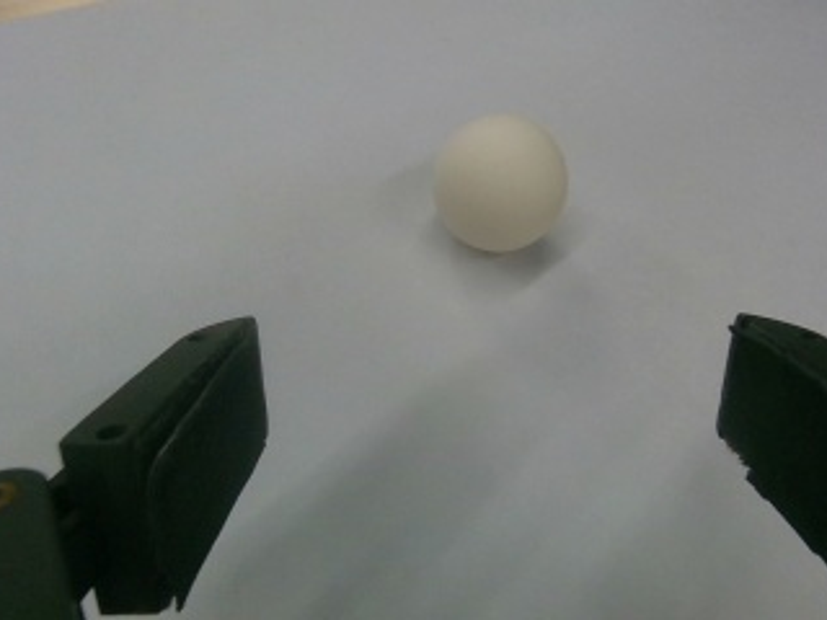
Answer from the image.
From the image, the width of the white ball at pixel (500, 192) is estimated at 0.04 m.
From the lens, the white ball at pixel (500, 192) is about 0.15 m away.
